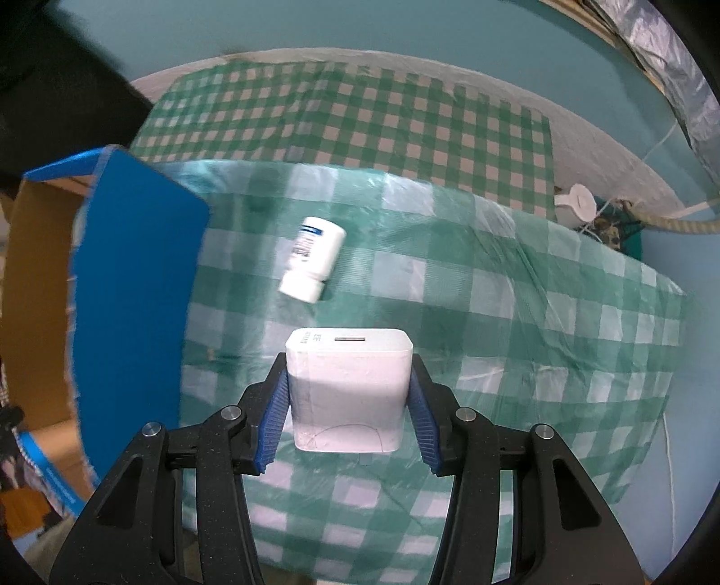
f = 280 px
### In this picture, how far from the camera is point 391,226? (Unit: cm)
18.0 centimetres

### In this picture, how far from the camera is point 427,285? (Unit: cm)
17.7 centimetres

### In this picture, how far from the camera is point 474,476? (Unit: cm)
5.1 centimetres

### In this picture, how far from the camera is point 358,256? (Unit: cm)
18.2 centimetres

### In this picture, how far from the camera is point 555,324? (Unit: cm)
16.6 centimetres

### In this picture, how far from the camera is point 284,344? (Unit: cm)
18.4 centimetres

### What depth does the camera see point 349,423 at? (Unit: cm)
10.9 centimetres

